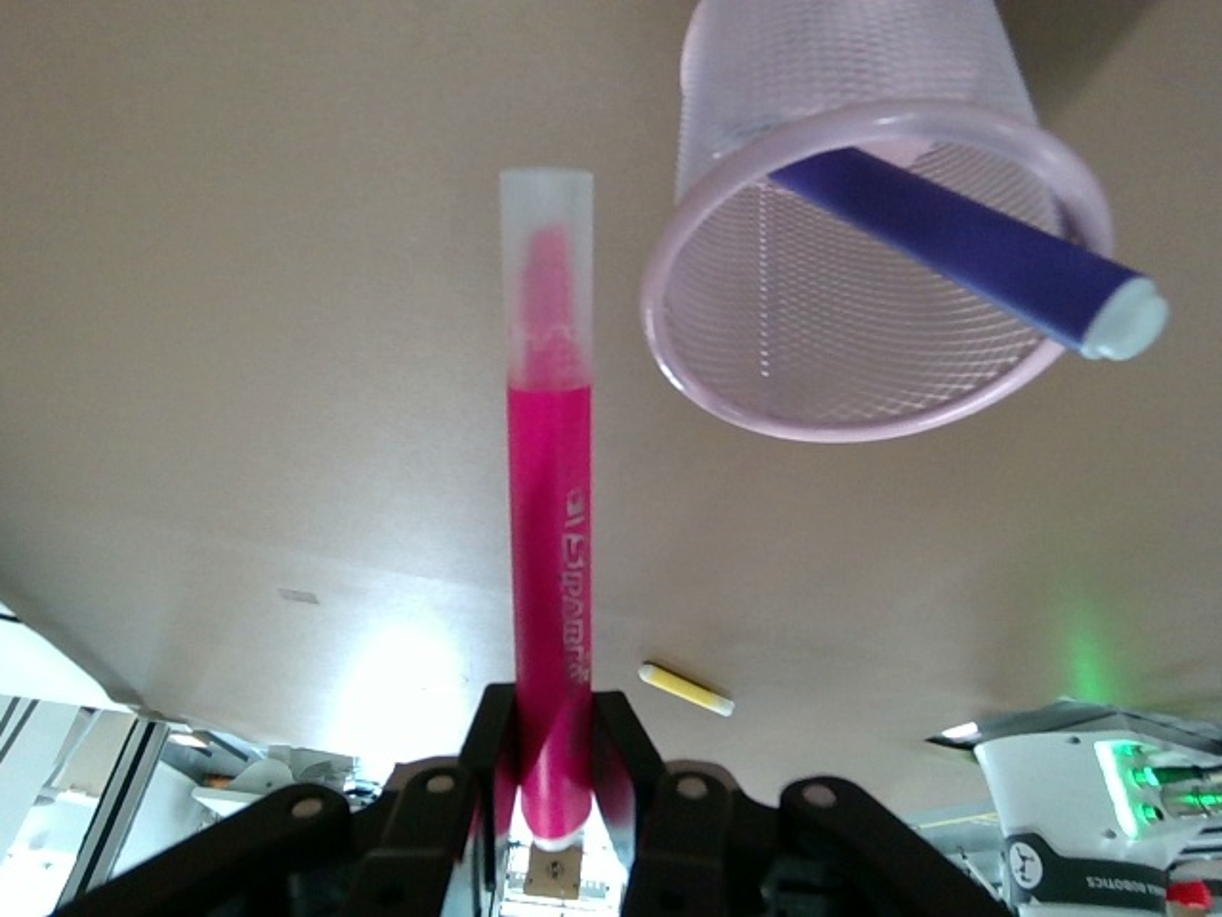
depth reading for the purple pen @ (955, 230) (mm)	131
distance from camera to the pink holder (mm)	161
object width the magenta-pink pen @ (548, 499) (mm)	14
